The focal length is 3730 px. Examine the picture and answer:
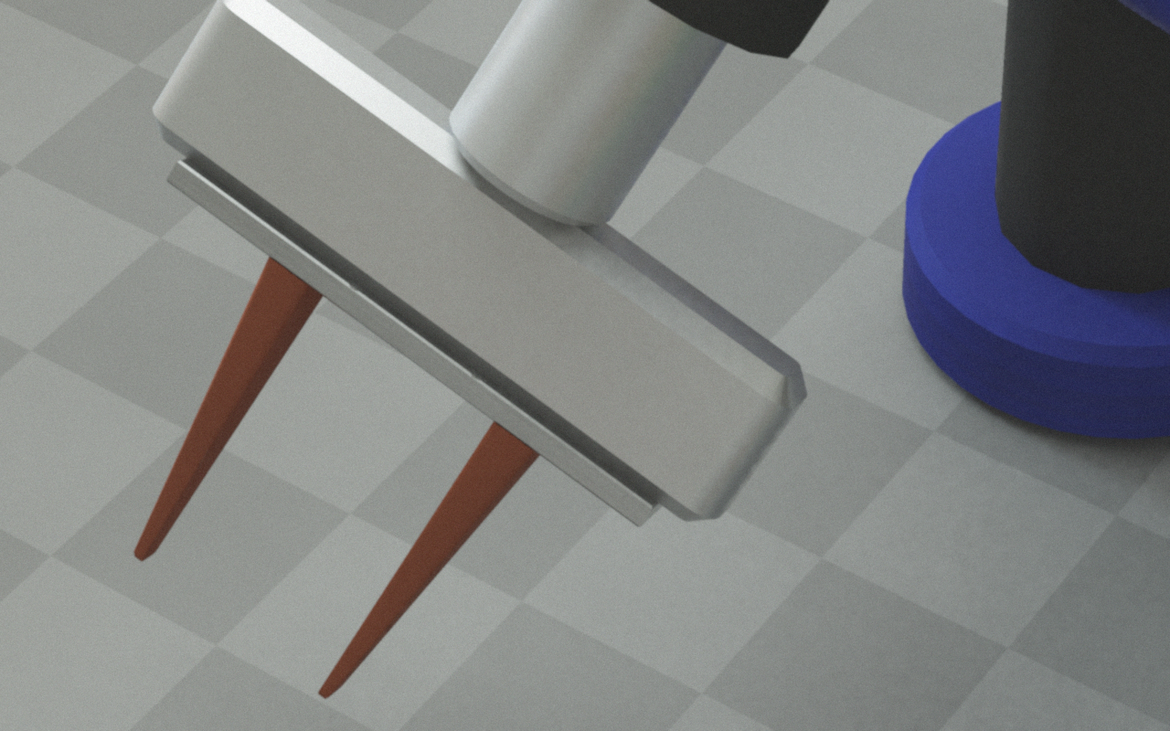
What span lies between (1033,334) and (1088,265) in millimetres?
25

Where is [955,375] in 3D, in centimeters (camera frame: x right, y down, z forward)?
(10.3, 0.3, 103.7)

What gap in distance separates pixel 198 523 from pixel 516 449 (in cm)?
20.3

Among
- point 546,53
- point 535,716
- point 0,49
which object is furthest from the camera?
point 0,49

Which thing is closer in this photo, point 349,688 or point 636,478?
point 636,478

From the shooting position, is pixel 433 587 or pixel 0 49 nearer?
pixel 433 587

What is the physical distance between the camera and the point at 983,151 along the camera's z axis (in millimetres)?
1061

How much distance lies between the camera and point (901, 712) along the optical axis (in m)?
0.958

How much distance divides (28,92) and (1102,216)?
1.129 ft

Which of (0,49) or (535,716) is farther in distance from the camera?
(0,49)

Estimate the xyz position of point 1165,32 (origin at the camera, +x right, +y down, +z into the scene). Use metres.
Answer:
(0.148, -0.085, 0.954)

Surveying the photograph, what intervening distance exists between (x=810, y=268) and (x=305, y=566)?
181 mm

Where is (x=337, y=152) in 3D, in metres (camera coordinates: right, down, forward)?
(-0.055, -0.047, 0.828)

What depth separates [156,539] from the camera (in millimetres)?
871

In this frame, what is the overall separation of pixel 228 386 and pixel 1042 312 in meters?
0.262

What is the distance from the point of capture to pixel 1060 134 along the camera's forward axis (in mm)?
989

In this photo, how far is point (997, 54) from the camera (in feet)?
3.762

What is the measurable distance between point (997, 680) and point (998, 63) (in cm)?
25.0

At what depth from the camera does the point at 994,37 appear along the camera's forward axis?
1.153 m

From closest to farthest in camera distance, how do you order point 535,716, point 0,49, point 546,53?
point 546,53 → point 535,716 → point 0,49

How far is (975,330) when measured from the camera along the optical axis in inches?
40.08

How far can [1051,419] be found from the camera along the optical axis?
102.2cm

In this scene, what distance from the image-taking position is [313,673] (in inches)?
38.27
